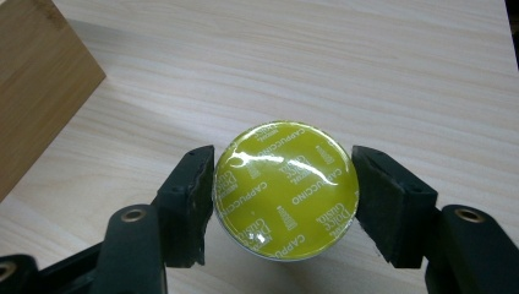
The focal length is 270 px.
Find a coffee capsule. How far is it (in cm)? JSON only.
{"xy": [284, 186], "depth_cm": 8.4}
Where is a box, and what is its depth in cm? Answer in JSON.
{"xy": [37, 92], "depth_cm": 16.3}
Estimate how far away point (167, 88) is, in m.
0.202
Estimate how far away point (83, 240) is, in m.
0.147
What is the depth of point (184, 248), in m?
0.069
